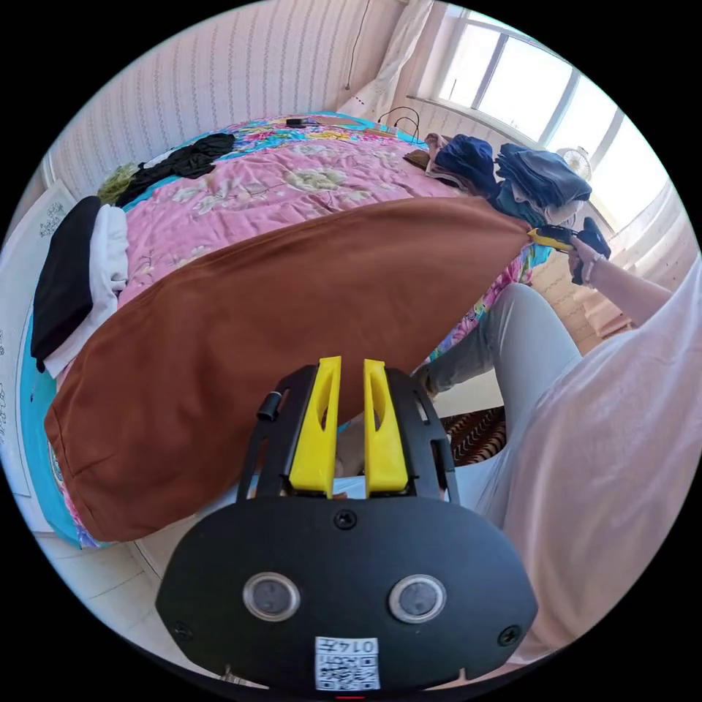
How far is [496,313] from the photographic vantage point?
0.446 meters

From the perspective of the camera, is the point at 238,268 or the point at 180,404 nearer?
the point at 180,404

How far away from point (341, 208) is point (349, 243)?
0.147 metres

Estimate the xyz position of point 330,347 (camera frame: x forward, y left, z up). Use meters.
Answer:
(0.253, 0.029, 0.013)

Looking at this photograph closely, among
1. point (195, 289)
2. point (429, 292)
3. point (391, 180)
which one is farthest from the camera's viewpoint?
point (391, 180)

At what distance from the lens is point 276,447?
2.74 inches

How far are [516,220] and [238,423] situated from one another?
0.998 meters

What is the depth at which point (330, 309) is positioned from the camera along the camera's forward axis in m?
0.272

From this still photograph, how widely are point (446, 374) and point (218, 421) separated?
74.5 centimetres

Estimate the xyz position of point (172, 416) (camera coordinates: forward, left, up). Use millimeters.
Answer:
(175, 207, -66)

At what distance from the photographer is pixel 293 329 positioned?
0.827 ft

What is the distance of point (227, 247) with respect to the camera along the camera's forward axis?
0.268 m

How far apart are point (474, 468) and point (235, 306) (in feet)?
1.365

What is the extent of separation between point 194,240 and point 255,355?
0.319 metres

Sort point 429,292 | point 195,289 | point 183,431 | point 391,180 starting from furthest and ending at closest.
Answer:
1. point 391,180
2. point 429,292
3. point 195,289
4. point 183,431

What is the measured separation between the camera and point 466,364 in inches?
24.74

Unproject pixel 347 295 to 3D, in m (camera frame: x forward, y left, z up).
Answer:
(0.284, 0.008, 0.089)

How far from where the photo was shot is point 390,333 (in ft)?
0.902

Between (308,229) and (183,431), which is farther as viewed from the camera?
(308,229)

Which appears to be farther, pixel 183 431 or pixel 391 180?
pixel 391 180

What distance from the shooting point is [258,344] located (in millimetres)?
234

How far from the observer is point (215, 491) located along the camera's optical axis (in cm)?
18.1

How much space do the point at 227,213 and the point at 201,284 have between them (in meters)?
0.254
